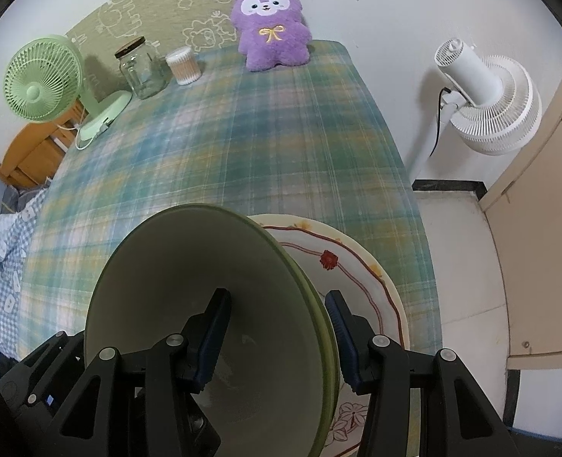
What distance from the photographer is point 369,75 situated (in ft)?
1.654

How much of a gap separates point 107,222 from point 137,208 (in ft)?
0.195

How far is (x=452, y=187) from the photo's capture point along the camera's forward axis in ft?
3.159

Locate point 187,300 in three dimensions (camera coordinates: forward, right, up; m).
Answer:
(0.117, -0.051, -0.039)

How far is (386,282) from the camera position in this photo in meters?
0.147

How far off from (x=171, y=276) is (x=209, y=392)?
0.240 ft

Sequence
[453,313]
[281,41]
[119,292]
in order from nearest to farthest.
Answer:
[119,292] → [281,41] → [453,313]

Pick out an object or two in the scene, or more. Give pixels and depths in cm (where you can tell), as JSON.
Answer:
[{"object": "white floor fan", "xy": [485, 99]}, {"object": "cream plate", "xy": [356, 271], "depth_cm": 15.0}, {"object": "bowl", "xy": [203, 271], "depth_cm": 11.0}]

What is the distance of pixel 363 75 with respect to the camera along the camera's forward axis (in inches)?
19.96

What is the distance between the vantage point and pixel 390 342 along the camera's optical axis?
73 millimetres

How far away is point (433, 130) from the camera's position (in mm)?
474

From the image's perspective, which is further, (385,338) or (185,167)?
(185,167)

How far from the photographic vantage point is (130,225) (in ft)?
0.840

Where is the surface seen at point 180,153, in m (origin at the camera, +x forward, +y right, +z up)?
(0.294, -0.138, 0.105)

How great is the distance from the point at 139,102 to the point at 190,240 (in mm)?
509

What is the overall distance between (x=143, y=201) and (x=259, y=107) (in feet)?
0.688

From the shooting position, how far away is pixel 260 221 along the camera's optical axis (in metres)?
0.184

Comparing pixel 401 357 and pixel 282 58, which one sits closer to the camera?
pixel 401 357
